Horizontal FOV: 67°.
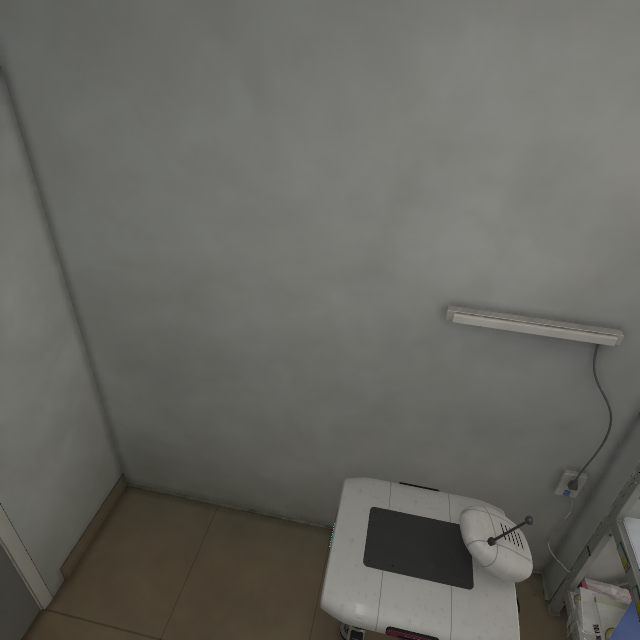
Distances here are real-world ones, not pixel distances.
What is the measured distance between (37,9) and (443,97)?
44.99 inches

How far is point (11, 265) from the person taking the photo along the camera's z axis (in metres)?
1.600

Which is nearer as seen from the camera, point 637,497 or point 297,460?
point 637,497

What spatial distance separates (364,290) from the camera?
5.323 feet

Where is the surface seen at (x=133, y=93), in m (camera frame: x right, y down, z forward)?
(-0.546, -0.664, 1.410)

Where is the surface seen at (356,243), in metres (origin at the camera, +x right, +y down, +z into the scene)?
(0.116, -0.244, 1.532)

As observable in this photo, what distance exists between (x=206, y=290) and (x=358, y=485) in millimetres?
861

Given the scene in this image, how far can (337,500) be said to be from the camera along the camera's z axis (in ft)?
7.535

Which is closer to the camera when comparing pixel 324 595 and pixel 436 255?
pixel 324 595

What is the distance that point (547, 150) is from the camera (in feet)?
4.172

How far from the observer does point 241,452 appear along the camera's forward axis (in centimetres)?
224.1

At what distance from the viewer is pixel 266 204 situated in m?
1.520

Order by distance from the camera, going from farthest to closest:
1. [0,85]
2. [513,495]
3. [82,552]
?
[82,552] → [513,495] → [0,85]

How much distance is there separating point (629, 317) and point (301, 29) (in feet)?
4.164

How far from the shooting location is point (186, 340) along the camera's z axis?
6.286ft

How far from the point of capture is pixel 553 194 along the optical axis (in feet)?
4.363

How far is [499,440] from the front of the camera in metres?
1.875

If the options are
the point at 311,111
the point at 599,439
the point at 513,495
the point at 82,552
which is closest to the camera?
the point at 311,111

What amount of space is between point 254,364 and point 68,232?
2.733 ft

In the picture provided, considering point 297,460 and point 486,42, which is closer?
point 486,42

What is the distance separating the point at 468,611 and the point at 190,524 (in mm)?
1605

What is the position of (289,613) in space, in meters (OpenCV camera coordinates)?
(-0.133, 1.277, 2.093)

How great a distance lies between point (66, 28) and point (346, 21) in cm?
79.2
